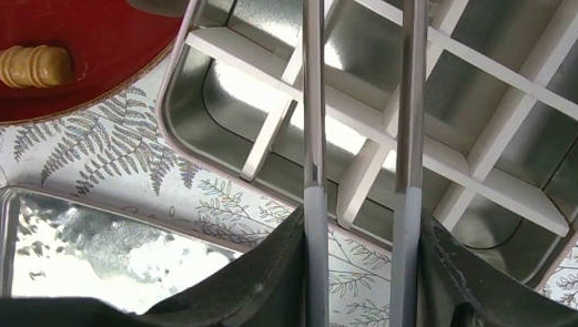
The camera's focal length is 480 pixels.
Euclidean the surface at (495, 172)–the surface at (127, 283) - 22.0 cm
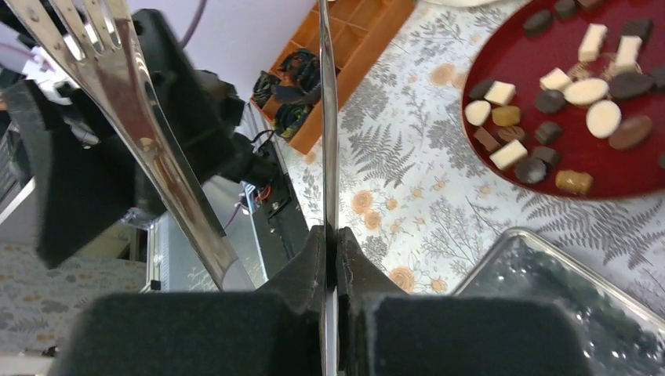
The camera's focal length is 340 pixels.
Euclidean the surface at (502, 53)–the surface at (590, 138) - 17.8 cm
